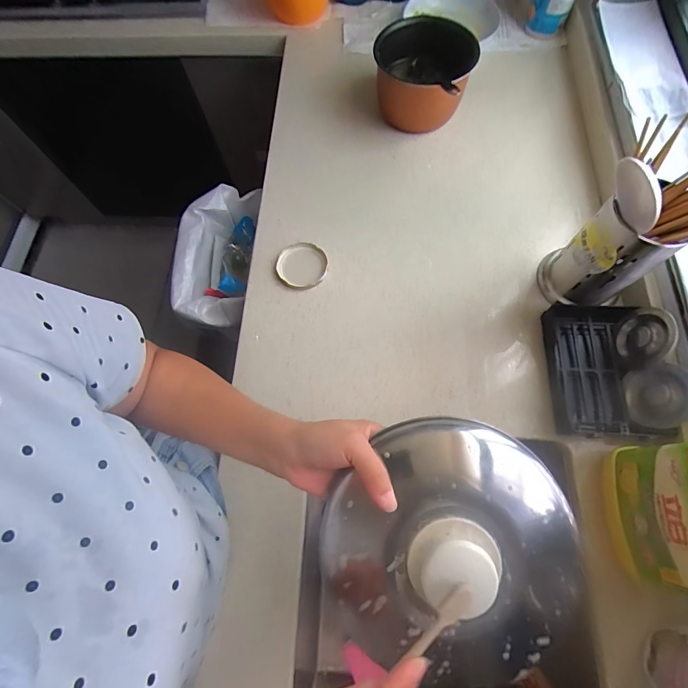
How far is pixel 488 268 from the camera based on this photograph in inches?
23.88

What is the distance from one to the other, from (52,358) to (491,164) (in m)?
0.73

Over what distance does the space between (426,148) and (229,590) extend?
2.513ft

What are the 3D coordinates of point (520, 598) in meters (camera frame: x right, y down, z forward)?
(0.131, 0.189, 0.273)

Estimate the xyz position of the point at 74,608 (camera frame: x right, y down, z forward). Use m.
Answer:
(-0.145, 0.142, 0.198)

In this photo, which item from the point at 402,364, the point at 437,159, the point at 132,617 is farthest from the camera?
the point at 437,159

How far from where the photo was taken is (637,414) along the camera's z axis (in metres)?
0.48

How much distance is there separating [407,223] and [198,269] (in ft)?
1.32

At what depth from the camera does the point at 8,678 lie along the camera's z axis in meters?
0.16

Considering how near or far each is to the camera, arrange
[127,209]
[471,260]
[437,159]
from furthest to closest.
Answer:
[127,209] → [437,159] → [471,260]

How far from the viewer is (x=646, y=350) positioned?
49.4 centimetres

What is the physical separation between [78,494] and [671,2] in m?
1.12

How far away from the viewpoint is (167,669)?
22.1 centimetres

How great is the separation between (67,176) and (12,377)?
1.49 meters

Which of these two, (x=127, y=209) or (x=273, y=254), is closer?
(x=273, y=254)

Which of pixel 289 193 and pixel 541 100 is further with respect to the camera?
pixel 541 100

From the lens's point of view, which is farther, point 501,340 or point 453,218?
point 453,218

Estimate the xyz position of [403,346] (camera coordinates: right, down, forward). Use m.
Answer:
(0.089, 0.004, 0.554)

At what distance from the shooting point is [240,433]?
0.32 meters

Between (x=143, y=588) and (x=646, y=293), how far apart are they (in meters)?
0.66

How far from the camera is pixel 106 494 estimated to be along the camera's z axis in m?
0.22

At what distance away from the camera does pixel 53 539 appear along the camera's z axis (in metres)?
0.19

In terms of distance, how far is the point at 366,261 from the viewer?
2.010 ft
